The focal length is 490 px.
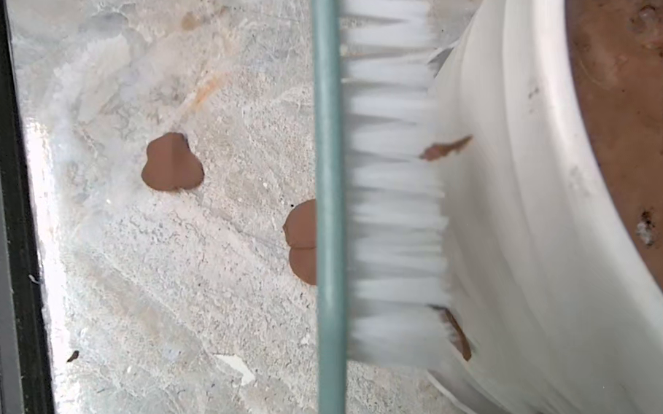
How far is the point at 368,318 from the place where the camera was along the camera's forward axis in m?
0.083

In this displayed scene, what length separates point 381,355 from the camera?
8.4 cm

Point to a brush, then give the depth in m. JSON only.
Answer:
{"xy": [391, 172], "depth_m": 0.088}

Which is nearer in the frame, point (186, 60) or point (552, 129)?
point (552, 129)

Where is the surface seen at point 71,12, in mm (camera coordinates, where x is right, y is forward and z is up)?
(-135, 244, 94)

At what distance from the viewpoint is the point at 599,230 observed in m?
0.084

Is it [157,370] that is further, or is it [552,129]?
[157,370]

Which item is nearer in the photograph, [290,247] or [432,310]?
[432,310]

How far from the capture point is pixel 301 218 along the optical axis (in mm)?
252

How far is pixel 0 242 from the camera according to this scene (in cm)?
22.9

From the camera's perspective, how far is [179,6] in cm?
25.5

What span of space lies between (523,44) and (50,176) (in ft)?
0.733

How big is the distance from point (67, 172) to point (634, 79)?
23.7 cm

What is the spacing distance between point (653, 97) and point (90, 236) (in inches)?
9.17

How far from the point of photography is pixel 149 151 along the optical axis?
0.799ft

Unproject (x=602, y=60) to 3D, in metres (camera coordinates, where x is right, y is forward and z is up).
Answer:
(0.075, 0.139, 0.038)

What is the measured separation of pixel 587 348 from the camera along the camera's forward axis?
101mm

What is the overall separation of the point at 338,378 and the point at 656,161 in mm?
113
